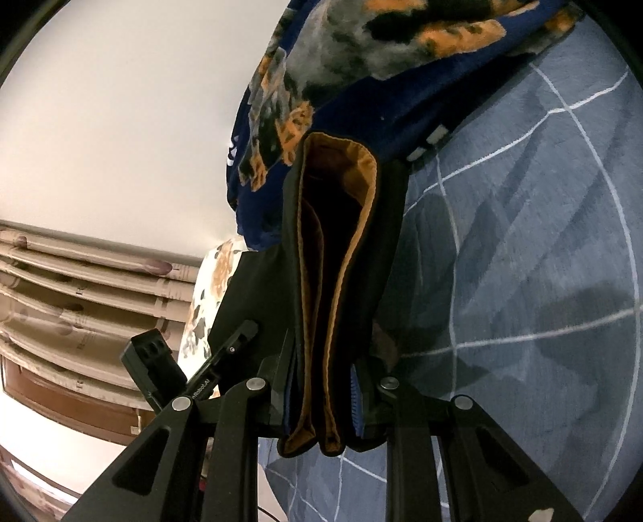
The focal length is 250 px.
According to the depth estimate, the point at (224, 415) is 6 cm from the camera.
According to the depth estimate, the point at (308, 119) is 19 cm from the camera.
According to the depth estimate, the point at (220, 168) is 50 cm from the camera.
